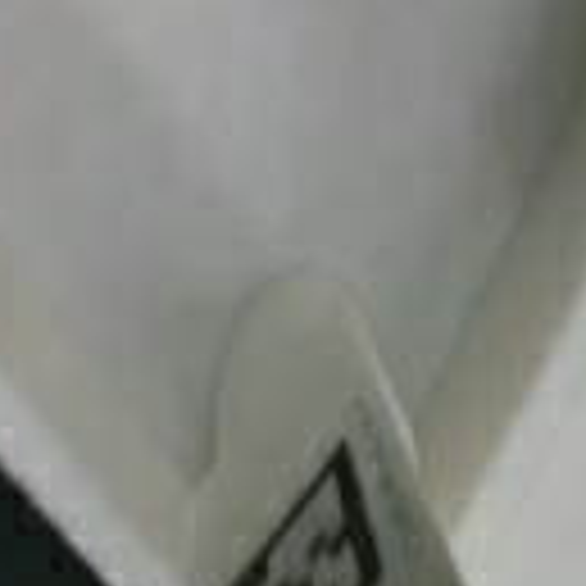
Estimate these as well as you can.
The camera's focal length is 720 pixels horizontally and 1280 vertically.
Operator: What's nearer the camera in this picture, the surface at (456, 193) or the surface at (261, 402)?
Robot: the surface at (261, 402)
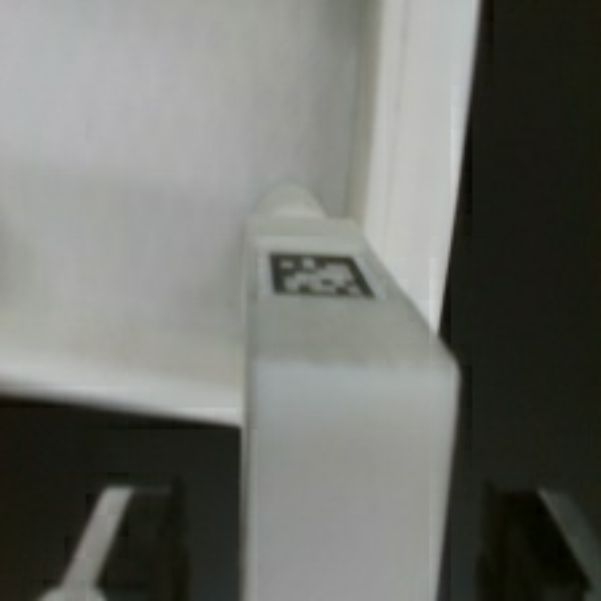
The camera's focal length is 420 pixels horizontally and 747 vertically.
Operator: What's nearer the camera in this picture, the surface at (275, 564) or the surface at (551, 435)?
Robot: the surface at (275, 564)
